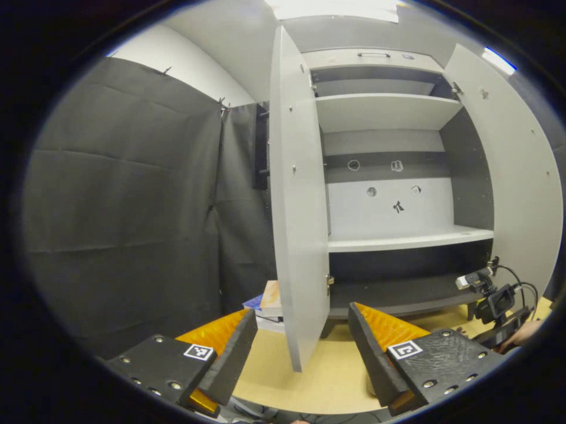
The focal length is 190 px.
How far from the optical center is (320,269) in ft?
1.017

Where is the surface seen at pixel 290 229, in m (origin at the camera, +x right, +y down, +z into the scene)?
(0.008, 0.021, 0.198)

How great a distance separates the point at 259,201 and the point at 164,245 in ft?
1.967

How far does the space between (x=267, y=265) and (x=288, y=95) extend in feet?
3.270

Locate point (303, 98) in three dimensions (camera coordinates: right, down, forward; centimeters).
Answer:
(3.7, -25.6, 30.7)

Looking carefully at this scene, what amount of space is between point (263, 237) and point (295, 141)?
2.916 feet

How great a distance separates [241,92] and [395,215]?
2.838m

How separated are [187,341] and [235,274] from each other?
3.547 ft

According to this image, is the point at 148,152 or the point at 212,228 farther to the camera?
the point at 212,228

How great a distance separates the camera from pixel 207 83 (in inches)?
60.60

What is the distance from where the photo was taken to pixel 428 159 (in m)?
0.545

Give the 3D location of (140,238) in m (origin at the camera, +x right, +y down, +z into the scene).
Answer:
(-0.641, 0.129, 0.660)

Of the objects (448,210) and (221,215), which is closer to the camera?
(448,210)

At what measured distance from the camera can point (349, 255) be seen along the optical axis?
58.6 centimetres

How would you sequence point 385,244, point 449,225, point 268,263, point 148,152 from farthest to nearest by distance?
point 268,263, point 148,152, point 449,225, point 385,244

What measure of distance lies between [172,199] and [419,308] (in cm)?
108.8

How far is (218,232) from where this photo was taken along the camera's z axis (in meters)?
1.116

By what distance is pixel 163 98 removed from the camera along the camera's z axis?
2.373 ft

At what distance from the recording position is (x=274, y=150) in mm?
191

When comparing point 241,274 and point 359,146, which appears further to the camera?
point 241,274

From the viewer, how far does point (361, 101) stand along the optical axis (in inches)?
17.22

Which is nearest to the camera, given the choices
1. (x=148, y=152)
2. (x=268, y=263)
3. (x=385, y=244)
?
(x=385, y=244)

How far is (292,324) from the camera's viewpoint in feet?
0.610
